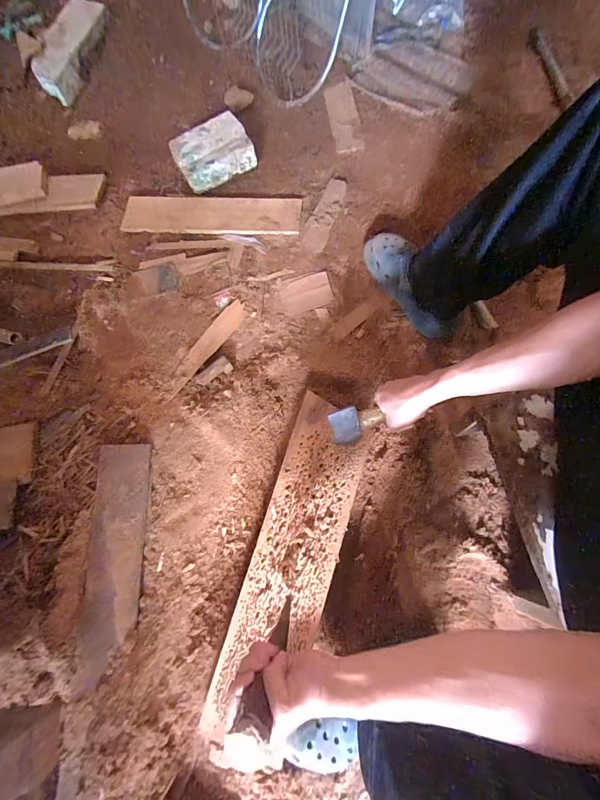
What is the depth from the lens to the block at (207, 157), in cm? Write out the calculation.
Edge pixels: (179, 170), (247, 136)
True size across the view ~ 17.8 cm
Size in pixels = sqrt((247 - 179)**2 + (170 - 136)**2) = 76 px
Focal length ~ 350 px
Distance from the camera = focal length * true size / size in pixels = 350 * 17.8 / 76 = 82.0 cm
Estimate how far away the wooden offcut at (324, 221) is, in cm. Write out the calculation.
Edge pixels: (340, 178), (307, 252)
True size across the view ~ 18.4 cm
Size in pixels = sqrt((340 - 307)**2 + (252 - 178)**2) = 81 px
Distance from the camera = focal length * true size / size in pixels = 350 * 18.4 / 81 = 79.5 cm
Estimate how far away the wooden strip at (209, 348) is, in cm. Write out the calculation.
Edge pixels: (244, 311), (167, 396)
True size across the view ~ 23.1 cm
Size in pixels = sqrt((244 - 167)**2 + (396 - 311)**2) = 115 px
Distance from the camera = focal length * true size / size in pixels = 350 * 23.1 / 115 = 70.3 cm
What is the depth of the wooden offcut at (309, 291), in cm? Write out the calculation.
Edge pixels: (279, 303), (331, 287)
True size across the view ~ 11.5 cm
Size in pixels = sqrt((331 - 279)**2 + (303 - 287)**2) = 54 px
Distance from the camera = focal length * true size / size in pixels = 350 * 11.5 / 54 = 74.5 cm
